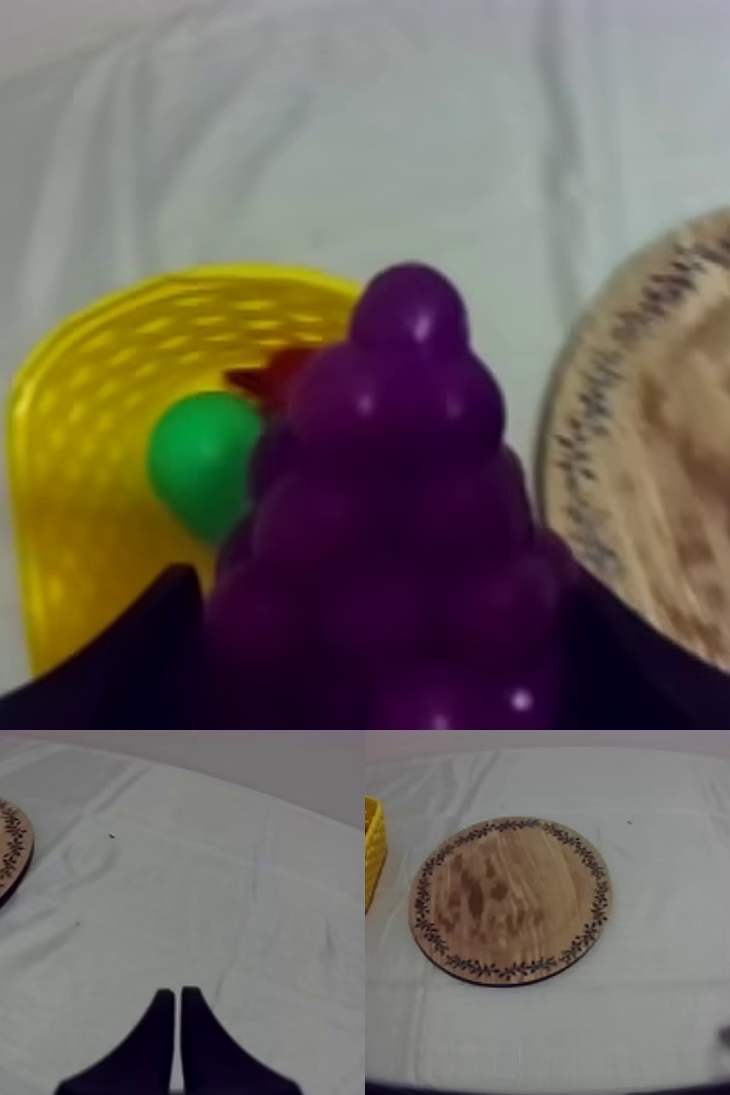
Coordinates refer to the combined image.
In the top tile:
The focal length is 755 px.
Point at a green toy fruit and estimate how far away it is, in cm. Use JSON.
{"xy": [201, 457], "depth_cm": 37.0}
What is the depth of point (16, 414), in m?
0.327
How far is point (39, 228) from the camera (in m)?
0.483
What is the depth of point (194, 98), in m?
0.492
